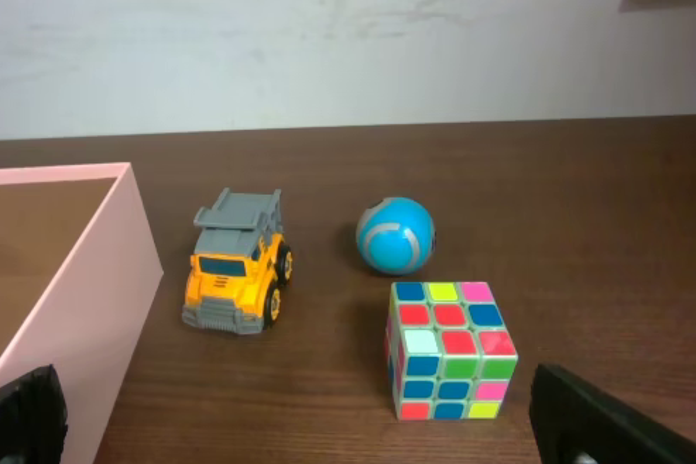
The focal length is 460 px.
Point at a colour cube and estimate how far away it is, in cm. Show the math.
Location: (448, 343)
Opposite edges: (451, 282), (451, 418)
Apparent span = 418 − 282 = 136 px
Physical span ≈ 7.6 cm
Distance from the camera = focal length × physical span / apparent span = 460 × 7.6 / 136 = 25.7 cm
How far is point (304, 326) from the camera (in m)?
0.326
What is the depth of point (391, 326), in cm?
27.4
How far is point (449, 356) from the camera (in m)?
0.229
